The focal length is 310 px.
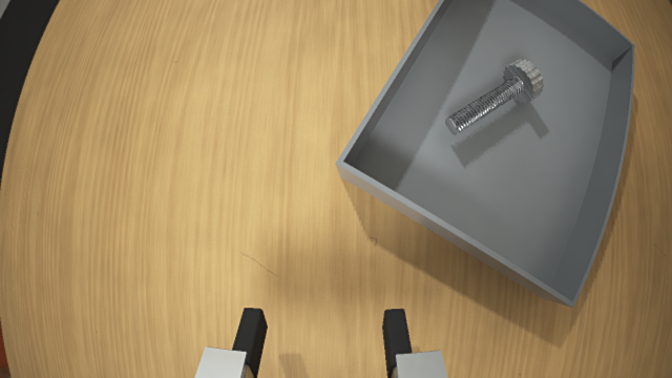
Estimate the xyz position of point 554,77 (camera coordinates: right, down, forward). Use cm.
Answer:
(14.2, -7.3, 15.5)

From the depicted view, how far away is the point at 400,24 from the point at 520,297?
17.7cm

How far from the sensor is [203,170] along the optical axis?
16.7 centimetres

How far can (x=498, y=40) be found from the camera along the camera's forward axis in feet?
0.531

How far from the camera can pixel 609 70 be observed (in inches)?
6.01

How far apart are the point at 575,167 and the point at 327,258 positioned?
15.7 cm

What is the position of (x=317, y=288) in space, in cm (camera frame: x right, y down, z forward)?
(-0.9, 5.1, 15.2)

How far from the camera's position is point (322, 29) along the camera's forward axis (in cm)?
17.5

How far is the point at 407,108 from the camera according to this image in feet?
0.523

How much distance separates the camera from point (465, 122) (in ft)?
0.461

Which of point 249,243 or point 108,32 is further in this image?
point 108,32

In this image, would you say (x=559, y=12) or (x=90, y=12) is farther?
(x=90, y=12)

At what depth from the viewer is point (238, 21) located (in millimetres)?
182

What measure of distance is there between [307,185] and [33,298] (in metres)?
0.274

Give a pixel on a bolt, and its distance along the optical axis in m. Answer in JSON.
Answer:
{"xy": [518, 83], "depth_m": 0.140}

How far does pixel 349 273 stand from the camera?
15.2cm

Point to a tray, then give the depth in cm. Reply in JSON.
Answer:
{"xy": [516, 153], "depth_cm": 15.1}

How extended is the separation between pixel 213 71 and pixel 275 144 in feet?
0.226
